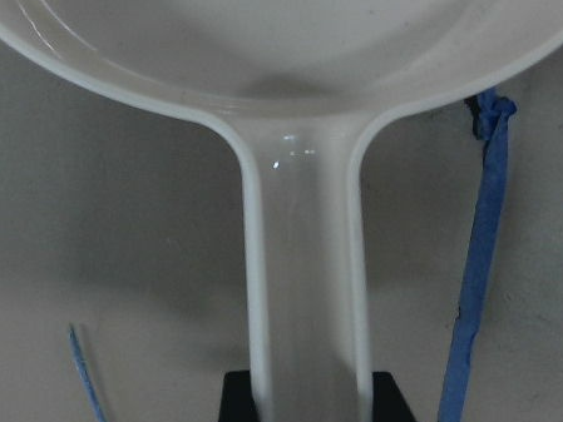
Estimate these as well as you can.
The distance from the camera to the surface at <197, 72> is 0.22 meters.
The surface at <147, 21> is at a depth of 0.21 meters.
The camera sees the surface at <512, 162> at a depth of 0.23 meters.
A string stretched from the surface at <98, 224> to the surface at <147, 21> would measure 0.08 meters.
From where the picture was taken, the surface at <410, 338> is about 0.24 meters away.
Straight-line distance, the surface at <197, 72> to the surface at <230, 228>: 0.06 meters.
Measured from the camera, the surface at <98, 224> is 0.24 meters away.
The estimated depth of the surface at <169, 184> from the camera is 0.23 meters.
